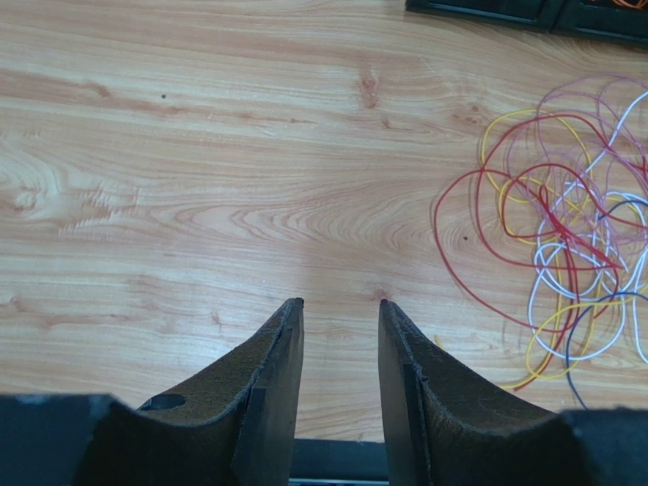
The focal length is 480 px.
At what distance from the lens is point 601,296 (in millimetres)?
397

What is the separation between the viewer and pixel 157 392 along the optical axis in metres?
0.364

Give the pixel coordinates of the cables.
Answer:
[594, 236]

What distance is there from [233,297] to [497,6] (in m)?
0.308

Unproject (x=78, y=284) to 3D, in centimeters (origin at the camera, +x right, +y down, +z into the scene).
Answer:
(-18.5, 3.2, 36.6)

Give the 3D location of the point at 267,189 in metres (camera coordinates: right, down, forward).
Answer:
(-0.045, -0.042, 0.382)

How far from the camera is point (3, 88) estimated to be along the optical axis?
0.372 m

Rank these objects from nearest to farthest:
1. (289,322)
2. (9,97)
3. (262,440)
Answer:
(262,440) < (289,322) < (9,97)

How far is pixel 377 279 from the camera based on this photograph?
1.259ft

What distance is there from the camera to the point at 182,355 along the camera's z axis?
0.368m

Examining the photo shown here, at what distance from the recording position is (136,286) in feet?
1.211

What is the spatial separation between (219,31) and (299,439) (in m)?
0.332

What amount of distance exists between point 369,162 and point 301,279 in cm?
11.0

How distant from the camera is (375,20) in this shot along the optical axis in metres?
0.399

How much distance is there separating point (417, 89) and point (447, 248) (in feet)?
0.443

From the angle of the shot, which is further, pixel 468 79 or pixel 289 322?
pixel 468 79

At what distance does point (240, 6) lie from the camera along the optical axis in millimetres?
391

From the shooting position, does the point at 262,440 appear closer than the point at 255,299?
Yes
